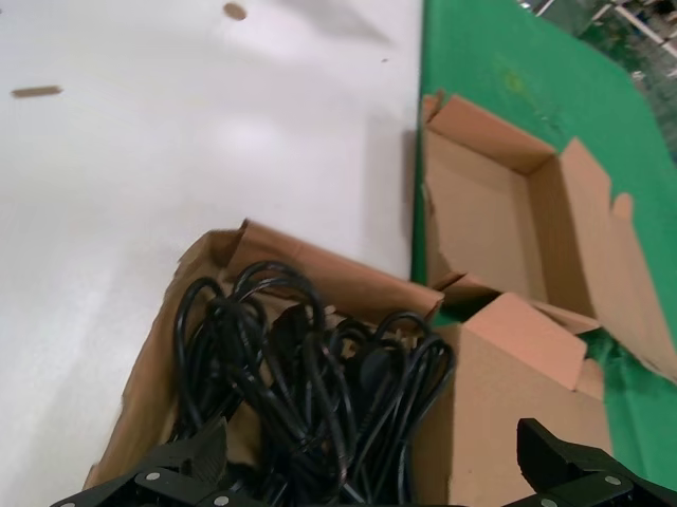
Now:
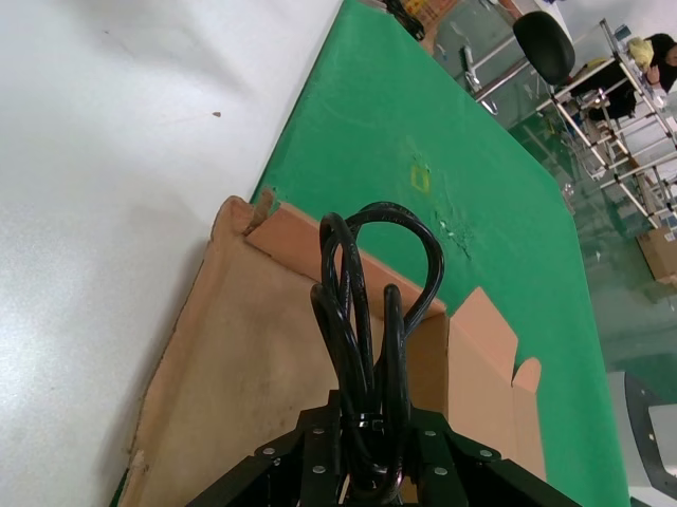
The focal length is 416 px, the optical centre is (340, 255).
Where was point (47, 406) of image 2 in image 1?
[372, 205]
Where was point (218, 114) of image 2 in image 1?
[385, 60]
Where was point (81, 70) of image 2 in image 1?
[319, 48]
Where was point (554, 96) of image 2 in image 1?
[611, 1]
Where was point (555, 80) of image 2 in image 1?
out of view
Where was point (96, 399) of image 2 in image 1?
[390, 203]
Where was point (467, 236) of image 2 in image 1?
[556, 118]
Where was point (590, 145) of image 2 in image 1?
[662, 41]
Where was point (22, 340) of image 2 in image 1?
[352, 178]
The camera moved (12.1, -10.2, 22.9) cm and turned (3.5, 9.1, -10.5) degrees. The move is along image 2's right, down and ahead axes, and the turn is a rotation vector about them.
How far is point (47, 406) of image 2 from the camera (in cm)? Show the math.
Same point in image 1: (372, 205)
Lens distortion: small
Corrected for the turn = (372, 205) rotated by (-3.5, -9.1, 10.5) degrees = (312, 231)
Shift in x = 312 - 47 = 265 px
Pixels from centre = 312 - 340 = -28 px
Depth = (focal length * move right - pixels from centre * move ahead) / shift = (416 * 12.1 - (-28) * 22.9) / 265 = (5033.6 - (-641.2)) / 265 = 5674.8 / 265 = 21.4 cm
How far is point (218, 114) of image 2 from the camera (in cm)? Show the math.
Same point in image 1: (385, 60)
Lens distortion: small
Corrected for the turn = (385, 60) rotated by (-3.5, -9.1, 10.5) degrees = (350, 97)
Shift in x = 350 - 218 = 132 px
Pixels from centre = 350 - 340 = 10 px
Depth = (focal length * move right - pixels from centre * move ahead) / shift = (416 * 12.1 - 10 * 22.9) / 132 = (5033.6 - 229) / 132 = 4804.6 / 132 = 36.4 cm
